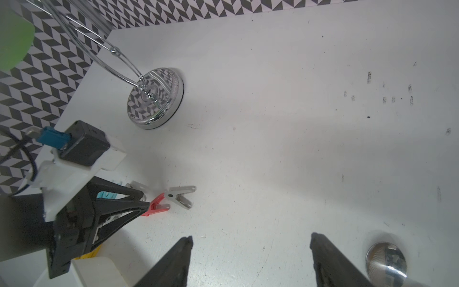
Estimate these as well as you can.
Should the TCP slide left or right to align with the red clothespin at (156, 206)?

Left

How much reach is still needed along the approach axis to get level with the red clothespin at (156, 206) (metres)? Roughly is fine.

0.15 m

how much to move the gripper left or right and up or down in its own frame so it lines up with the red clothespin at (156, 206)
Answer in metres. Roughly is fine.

Left: 0.15 m, down: 0.13 m

